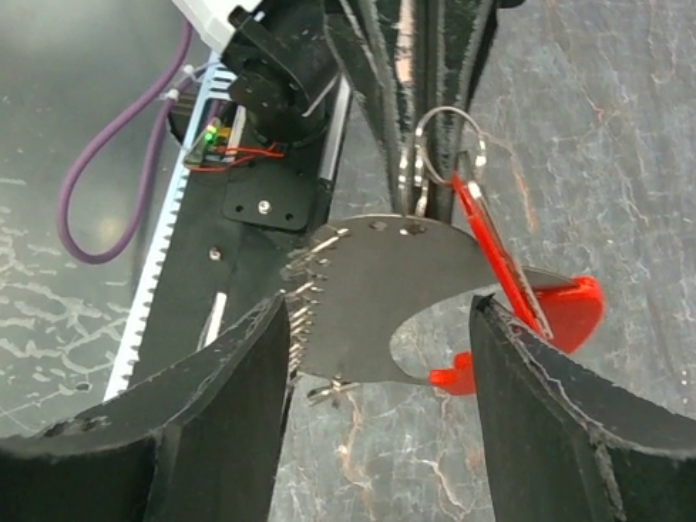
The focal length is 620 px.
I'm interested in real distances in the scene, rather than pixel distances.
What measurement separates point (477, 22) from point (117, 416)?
0.100 meters

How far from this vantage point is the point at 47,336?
18.33 inches

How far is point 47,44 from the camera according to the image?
548mm

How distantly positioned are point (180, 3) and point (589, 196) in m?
0.346

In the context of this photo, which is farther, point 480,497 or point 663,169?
point 663,169

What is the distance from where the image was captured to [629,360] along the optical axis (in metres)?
0.458

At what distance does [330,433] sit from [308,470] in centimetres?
2.9

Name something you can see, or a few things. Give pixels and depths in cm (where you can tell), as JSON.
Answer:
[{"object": "silver ring", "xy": [420, 165]}, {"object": "red fob", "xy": [497, 253]}, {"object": "grey crescent plate", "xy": [376, 282], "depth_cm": 16.0}]

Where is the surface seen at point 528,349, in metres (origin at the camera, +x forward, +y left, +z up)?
(0.106, -0.032, -0.015)

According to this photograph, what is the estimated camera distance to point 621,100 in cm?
53.1

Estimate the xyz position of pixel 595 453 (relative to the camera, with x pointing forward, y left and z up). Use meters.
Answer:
(0.063, -0.026, -0.020)

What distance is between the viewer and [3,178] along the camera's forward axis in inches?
19.94

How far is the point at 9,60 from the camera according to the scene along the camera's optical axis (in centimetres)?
54.3

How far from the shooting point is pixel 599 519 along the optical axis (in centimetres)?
6.1

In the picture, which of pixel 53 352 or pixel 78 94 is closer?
pixel 53 352

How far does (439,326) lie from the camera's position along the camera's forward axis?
46.8 centimetres

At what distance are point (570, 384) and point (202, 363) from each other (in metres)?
0.058

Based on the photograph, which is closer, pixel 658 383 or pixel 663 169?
pixel 658 383
